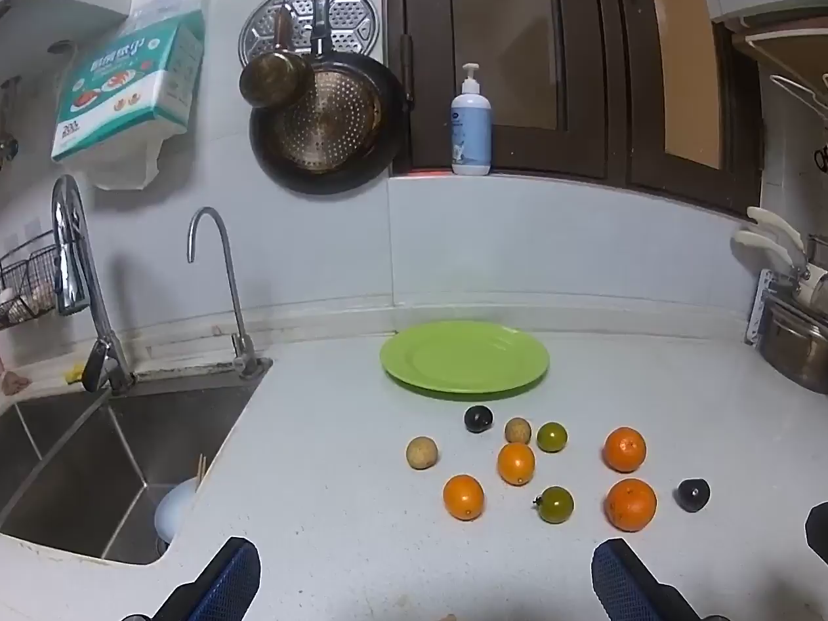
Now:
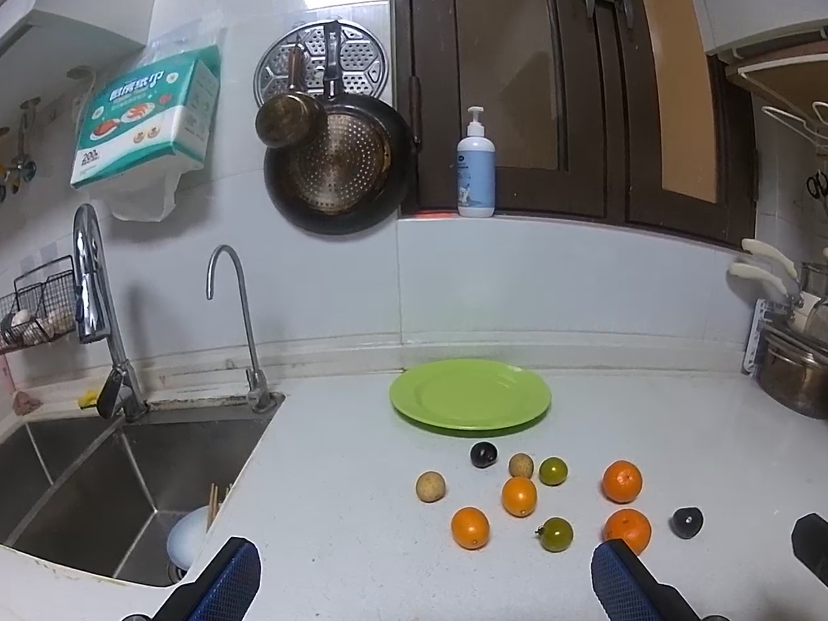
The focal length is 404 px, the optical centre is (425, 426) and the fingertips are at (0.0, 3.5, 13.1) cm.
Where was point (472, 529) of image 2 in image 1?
[465, 498]
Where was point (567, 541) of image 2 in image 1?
[567, 512]
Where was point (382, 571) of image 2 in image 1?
[369, 544]
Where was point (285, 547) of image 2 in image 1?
[270, 521]
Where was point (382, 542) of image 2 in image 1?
[369, 513]
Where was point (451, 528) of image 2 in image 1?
[443, 498]
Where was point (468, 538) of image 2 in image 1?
[461, 508]
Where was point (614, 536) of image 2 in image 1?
[617, 508]
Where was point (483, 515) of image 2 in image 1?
[478, 483]
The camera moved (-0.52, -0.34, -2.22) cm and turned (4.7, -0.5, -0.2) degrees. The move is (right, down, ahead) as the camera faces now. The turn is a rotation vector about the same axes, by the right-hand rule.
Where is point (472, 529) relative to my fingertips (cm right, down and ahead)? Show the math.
In image 1: (465, 498)
Lens distortion: small
With the camera's turn undone = (465, 498) rotated by (-4.7, 0.5, 0.2) degrees = (469, 533)
Parallax in y = 533 - 529 = 4 px, too small to triangulate
Depth ≈ 30.9 cm
Right of the camera ≈ 3.7 cm
Down from the camera ≈ 8.1 cm
Offset = (right, down, depth) - fingertips = (3.7, 8.1, 30.9) - (0.0, 3.5, 13.1) = (3.7, 4.6, 17.8) cm
Is that point where the fingertips would close? no
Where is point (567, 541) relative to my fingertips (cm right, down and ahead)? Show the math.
In image 1: (567, 512)
Lens distortion: small
With the camera's turn undone = (567, 512) rotated by (-4.7, 0.5, 0.2) degrees = (574, 548)
Parallax in x = 574 - 567 = 7 px, too small to triangulate
Depth ≈ 30.2 cm
Right of the camera ≈ 11.5 cm
Down from the camera ≈ 9.3 cm
Offset = (right, down, depth) - fingertips = (11.5, 9.3, 30.2) - (0.0, 3.5, 13.1) = (11.5, 5.8, 17.1) cm
Is that point where the fingertips would close? no
